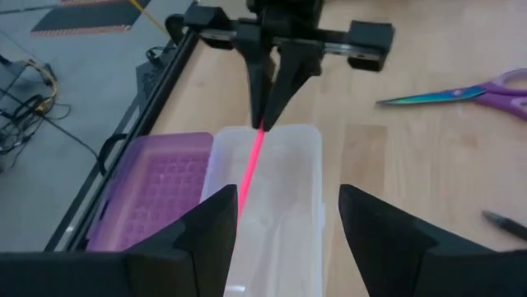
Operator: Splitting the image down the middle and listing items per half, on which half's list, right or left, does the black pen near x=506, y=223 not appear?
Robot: Left
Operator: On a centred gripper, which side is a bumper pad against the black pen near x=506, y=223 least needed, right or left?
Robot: Left
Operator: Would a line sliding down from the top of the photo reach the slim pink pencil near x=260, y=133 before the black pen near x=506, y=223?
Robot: Yes
